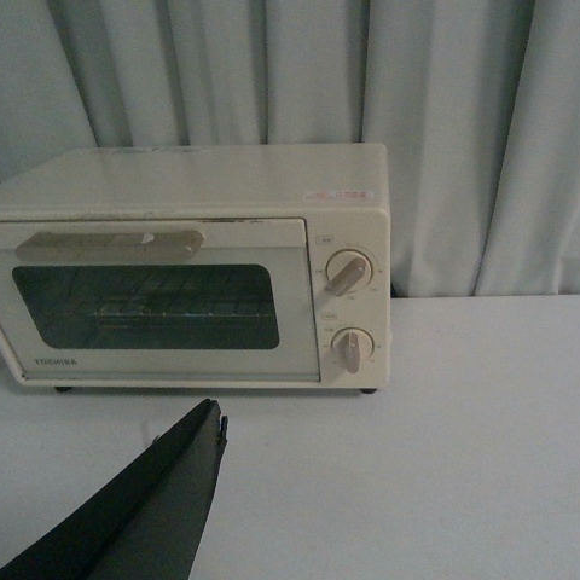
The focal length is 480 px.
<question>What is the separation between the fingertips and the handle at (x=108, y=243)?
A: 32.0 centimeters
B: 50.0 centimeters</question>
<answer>A</answer>
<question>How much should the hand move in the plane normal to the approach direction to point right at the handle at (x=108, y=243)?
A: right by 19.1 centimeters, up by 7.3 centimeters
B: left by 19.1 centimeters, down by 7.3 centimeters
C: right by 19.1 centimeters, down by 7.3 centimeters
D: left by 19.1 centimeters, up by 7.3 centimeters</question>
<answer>B</answer>
